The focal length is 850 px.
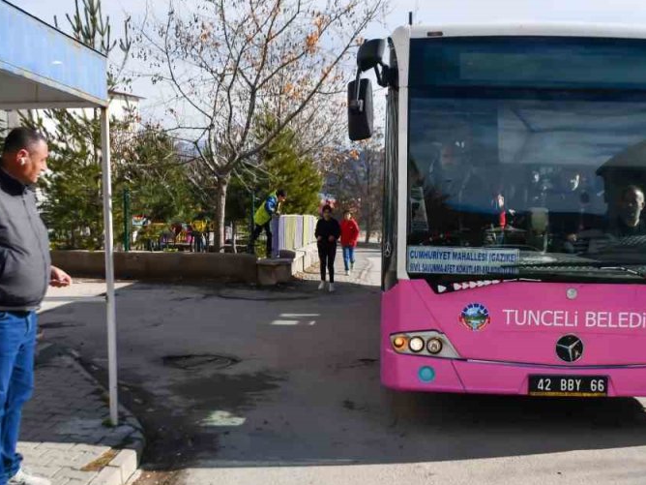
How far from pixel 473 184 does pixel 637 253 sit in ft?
4.28

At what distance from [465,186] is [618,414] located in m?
2.63

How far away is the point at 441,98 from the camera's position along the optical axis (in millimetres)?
6282

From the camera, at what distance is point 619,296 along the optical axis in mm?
6036

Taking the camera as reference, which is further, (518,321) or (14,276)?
(518,321)

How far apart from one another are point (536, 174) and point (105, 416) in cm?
381

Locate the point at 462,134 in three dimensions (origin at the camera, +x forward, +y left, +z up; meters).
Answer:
(6.27, -1.04, 0.81)

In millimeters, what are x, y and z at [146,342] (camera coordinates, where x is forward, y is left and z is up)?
(10844, 2217, -1259)

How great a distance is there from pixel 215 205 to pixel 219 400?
13261mm

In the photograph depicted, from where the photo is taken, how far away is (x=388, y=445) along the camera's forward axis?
636 centimetres

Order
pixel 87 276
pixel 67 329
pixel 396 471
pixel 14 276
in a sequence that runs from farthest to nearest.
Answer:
pixel 87 276 → pixel 67 329 → pixel 396 471 → pixel 14 276

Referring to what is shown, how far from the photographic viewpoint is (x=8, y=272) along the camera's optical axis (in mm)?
4332

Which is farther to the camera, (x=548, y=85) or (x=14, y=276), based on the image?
(x=548, y=85)

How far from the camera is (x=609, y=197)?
6.11 meters

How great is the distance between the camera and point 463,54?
248 inches

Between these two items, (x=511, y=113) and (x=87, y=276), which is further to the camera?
(x=87, y=276)

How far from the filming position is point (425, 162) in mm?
6279

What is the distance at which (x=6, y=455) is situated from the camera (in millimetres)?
4711

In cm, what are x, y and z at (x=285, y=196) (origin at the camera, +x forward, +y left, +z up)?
(2945, 126, 160)

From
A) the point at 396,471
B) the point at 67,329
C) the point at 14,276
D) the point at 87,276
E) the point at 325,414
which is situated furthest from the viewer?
the point at 87,276

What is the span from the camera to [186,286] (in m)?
17.3

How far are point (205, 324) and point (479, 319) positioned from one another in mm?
6817

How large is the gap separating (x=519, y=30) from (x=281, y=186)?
73.8 ft
